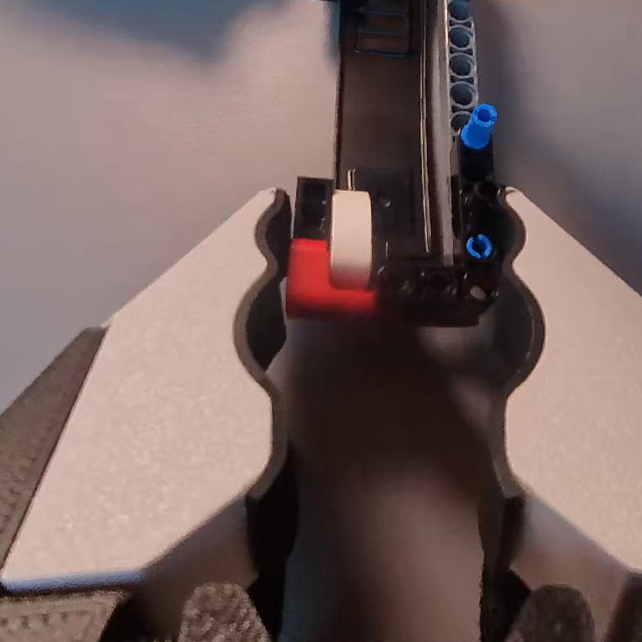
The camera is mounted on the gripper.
Need the closer of the surface at (243, 611) and the surface at (74, 121) to the camera. Return JSON.
=> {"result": "surface at (243, 611)"}
Need the closer of the surface at (227, 619) and the long black lego sub-assembly at (397, 100) to the camera. Return JSON.
=> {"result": "surface at (227, 619)"}
Estimate the camera's range to the surface at (349, 380). Give it in mm. A rough figure will do. Return JSON.
=> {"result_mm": 152}
What's the distance from my viewpoint to the surface at (394, 6) in mm? A rough figure will do. Return JSON.
=> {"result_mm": 162}
Estimate the camera's range to the surface at (582, 223). Give it in mm. A rough figure will do. Return JSON.
=> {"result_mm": 154}
Based on this photo, what's the distance between the surface at (349, 380) and the long black lego sub-assembly at (397, 100) in mm? A rough figure will do. Return JSON.
=> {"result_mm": 70}
